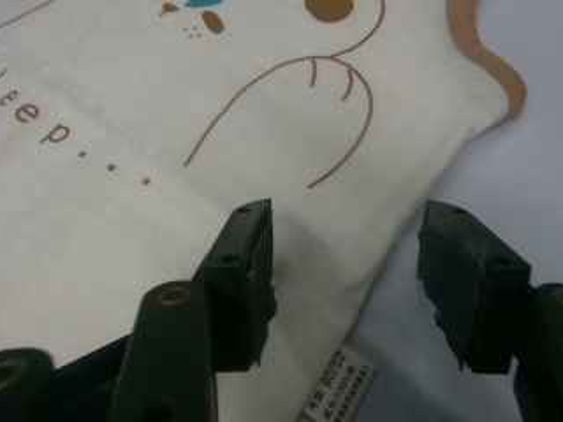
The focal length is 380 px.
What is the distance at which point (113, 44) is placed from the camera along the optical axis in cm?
16.0

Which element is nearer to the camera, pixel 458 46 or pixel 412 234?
pixel 412 234

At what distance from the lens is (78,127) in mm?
142

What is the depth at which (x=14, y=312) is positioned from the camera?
113 millimetres

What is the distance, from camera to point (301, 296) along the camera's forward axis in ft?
0.348

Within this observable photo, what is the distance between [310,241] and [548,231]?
7.1 cm

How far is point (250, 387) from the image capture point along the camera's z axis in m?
0.097

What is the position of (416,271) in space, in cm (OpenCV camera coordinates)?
(3.8, 1.7, 10.6)

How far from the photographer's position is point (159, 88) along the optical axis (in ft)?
0.481

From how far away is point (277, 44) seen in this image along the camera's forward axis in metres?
0.151

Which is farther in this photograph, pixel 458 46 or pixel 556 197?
pixel 458 46

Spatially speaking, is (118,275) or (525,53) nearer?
(118,275)

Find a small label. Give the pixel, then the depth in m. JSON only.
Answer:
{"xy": [340, 387], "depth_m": 0.096}

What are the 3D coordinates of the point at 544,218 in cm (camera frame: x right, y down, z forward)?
(7.9, 0.2, 10.9)

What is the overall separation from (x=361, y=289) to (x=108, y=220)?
0.264ft

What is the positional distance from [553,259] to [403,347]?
5.1 centimetres

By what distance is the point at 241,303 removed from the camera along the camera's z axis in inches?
2.77

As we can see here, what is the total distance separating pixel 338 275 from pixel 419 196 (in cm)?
3.6
